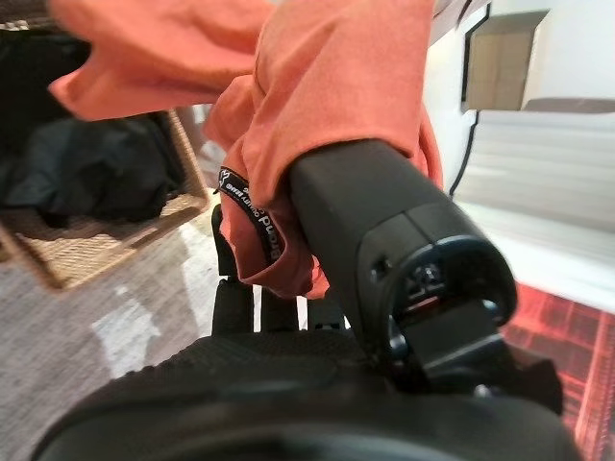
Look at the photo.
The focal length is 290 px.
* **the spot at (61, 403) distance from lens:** 0.74 meters
